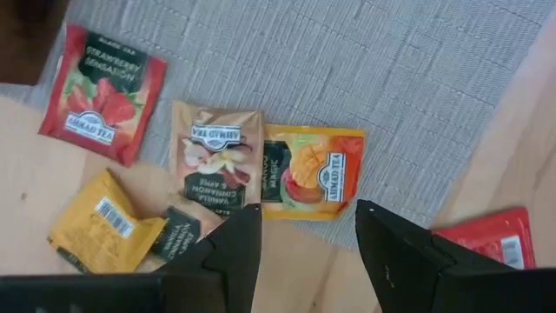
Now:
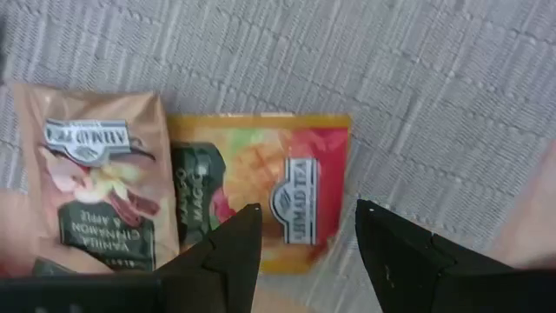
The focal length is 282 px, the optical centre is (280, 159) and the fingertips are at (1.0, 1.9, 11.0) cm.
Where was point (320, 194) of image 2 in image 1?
[346, 173]
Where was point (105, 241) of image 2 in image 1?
[214, 197]
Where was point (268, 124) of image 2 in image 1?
[318, 133]
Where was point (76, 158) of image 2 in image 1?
[208, 146]
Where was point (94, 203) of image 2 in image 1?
[210, 174]
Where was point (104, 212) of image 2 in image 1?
[216, 179]
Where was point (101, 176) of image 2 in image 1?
[218, 158]
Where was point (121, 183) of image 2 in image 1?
[231, 162]
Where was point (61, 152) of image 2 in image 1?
[200, 142]
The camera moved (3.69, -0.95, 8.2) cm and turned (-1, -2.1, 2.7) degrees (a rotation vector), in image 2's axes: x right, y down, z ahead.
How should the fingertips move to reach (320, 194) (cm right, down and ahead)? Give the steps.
Same point in image 1: (346, 173)
Lens distortion: small
Without the rotation = (346, 173) rotated by (1, 2.1, -2.7) degrees = (357, 165)
Shift in x = 357 - 320 = 37 px
Pixels from centre = 357 - 280 = 77 px
Depth = (focal length × move right - pixels from centre × move ahead) / shift = (282 × 3.69 - 77 × 8.2) / 37 = (1040.58 - 631.4) / 37 = 409.18 / 37 = 11.1 cm
Right of the camera = (x - centre x) × depth / focal length = (320 - 280) × 11.1 / 282 = 1.6 cm
Down from the camera = (y - centre y) × depth / focal length = (194 - 159) × 11.1 / 282 = 1.4 cm
Offset = (right, down, depth) - fingertips = (1.6, 1.4, 11.1) - (1.0, 1.9, 11.0) = (0.6, -0.5, 0.1) cm
Between the fingers? yes
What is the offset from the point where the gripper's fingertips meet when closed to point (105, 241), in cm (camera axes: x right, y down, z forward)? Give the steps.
Same point in image 1: (214, 197)
Lens distortion: small
Without the rotation = (214, 197) rotated by (1, 2.1, -2.7) degrees = (227, 195)
Shift in x = 227 - 105 = 122 px
Pixels from centre = 227 - 280 = -53 px
Depth = (focal length × move right - pixels from centre × move ahead) / shift = (282 × 3.69 - (-53) × 8.2) / 122 = (1040.58 - (-434.6)) / 122 = 1475.18 / 122 = 12.1 cm
Right of the camera = (x - centre x) × depth / focal length = (105 - 280) × 12.1 / 282 = -7.5 cm
Down from the camera = (y - centre y) × depth / focal length = (241 - 159) × 12.1 / 282 = 3.5 cm
Offset = (right, down, depth) - fingertips = (-7.5, 3.5, 12.1) - (1.0, 1.9, 11.0) = (-8.5, 1.6, 1.1) cm
Between the fingers? no
